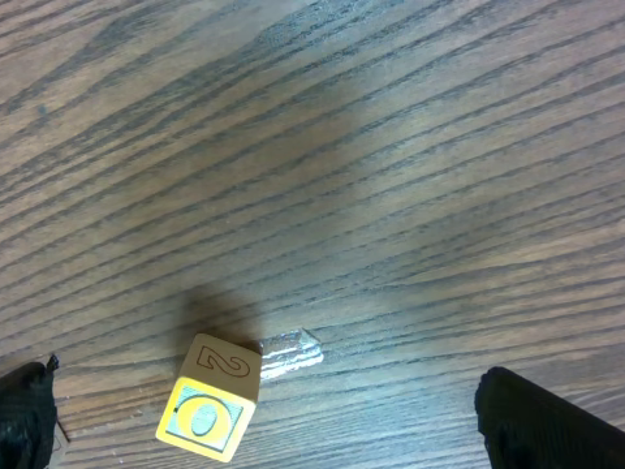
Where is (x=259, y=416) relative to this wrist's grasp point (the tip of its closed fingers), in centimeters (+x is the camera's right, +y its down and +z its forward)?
(-1.5, 4.6, 9.2)

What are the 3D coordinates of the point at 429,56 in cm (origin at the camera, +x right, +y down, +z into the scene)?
(3.8, -5.9, 14.3)

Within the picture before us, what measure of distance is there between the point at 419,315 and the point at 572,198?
0.07 metres

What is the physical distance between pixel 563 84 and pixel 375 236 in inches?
3.15

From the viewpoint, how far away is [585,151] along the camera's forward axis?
155 mm

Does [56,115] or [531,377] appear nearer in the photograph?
[56,115]

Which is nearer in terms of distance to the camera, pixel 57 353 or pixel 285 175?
pixel 285 175

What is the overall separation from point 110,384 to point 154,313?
43 mm

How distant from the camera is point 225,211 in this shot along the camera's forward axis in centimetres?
15.7

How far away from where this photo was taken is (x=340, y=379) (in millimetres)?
182

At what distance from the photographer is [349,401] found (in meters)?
0.19

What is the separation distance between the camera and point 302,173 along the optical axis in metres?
0.15

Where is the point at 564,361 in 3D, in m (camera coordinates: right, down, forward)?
(0.103, 0.052, 0.183)

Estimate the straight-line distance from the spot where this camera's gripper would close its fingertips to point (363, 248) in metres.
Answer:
0.08

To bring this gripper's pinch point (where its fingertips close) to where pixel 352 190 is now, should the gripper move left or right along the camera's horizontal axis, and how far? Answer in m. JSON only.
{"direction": "right", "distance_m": 0.023}

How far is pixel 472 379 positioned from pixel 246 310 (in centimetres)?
9.9

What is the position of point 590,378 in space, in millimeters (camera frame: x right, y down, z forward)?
(115, 60, 186)

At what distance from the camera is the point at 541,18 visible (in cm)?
14.0

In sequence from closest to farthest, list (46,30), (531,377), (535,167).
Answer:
(46,30) < (535,167) < (531,377)

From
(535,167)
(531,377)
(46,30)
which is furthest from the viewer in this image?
(531,377)

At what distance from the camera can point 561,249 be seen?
166mm

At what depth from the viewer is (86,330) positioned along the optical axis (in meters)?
0.17

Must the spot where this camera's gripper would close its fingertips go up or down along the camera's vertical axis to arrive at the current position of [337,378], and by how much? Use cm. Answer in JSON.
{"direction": "down", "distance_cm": 2.7}

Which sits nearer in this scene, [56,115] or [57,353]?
[56,115]

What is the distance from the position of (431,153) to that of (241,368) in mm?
107

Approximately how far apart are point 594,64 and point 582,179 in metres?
0.04

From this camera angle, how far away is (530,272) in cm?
16.9
